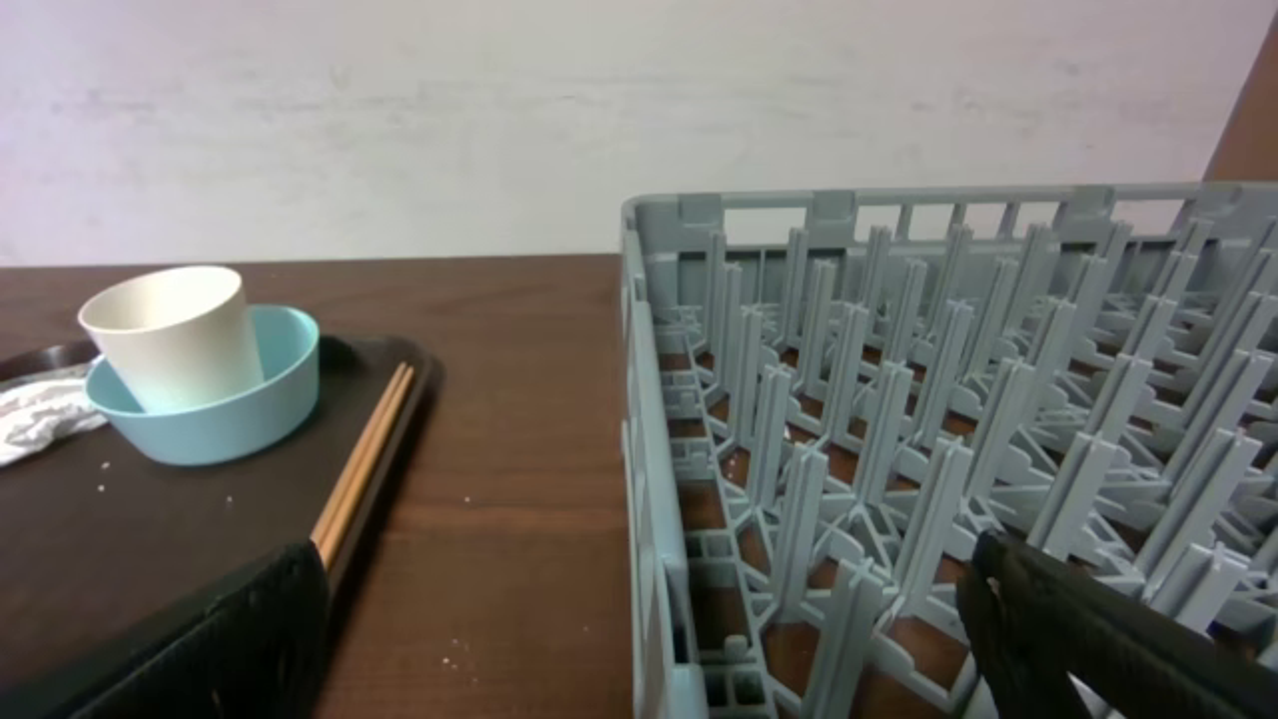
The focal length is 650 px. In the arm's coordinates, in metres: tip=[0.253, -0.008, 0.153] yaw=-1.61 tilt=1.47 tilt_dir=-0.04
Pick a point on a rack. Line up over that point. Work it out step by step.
Rack: pixel (899, 400)
Going straight down, the gripper lands: below the picture
Offset right in the picture ≈ 0.111 m
Offset up in the picture ≈ 0.167 m
Picture right, in the arm's axes = (cos(yaw), sin(yaw)) = (cos(-1.61), sin(-1.61)) = (-0.039, -0.999)
Picture up, in the arm's axes = (-sin(yaw), cos(yaw)) = (0.999, -0.039)
Move = offset right · picture right + offset up · picture up = 0.111 · (-0.039, -0.999) + 0.167 · (0.999, -0.039) = (0.163, -0.117) m
New position = tip + move = (0.253, -0.008) + (0.163, -0.117) = (0.416, -0.125) m
Length of the move = √(0.163² + (-0.117)²) = 0.201 m
Lined up before moving (within 0.02 m)? 0.201 ≥ 0.02, so no
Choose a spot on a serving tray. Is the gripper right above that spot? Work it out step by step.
Serving tray: pixel (120, 538)
Going straight down, the gripper lands: below the picture
Offset right in the picture ≈ -0.255 m
Offset up in the picture ≈ 0.160 m
Picture right, in the arm's axes = (cos(yaw), sin(yaw)) = (cos(-1.61), sin(-1.61)) = (-0.039, -0.999)
Picture up, in the arm's axes = (-sin(yaw), cos(yaw)) = (0.999, -0.039)
Move = offset right · picture right + offset up · picture up = -0.255 · (-0.039, -0.999) + 0.160 · (0.999, -0.039) = (0.170, 0.249) m
New position = tip + move = (0.253, -0.008) + (0.170, 0.249) = (0.423, 0.241) m
Length of the move = √(0.170² + 0.249²) = 0.301 m
Lined up (within 0.02 m)? 0.301 ≥ 0.02, so no
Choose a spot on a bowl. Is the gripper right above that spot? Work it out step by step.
Bowl: pixel (220, 400)
Going straight down, the gripper lands: below the picture
Offset right in the picture ≈ -0.221 m
Offset up in the picture ≈ 0.215 m
Picture right, in the arm's axes = (cos(yaw), sin(yaw)) = (cos(-1.61), sin(-1.61)) = (-0.039, -0.999)
Picture up, in the arm's axes = (-sin(yaw), cos(yaw)) = (0.999, -0.039)
Move = offset right · picture right + offset up · picture up = -0.221 · (-0.039, -0.999) + 0.215 · (0.999, -0.039) = (0.223, 0.212) m
New position = tip + move = (0.253, -0.008) + (0.223, 0.212) = (0.476, 0.204) m
Length of the move = √(0.223² + 0.212²) = 0.308 m
Lined up (within 0.02 m)? 0.308 ≥ 0.02, so no
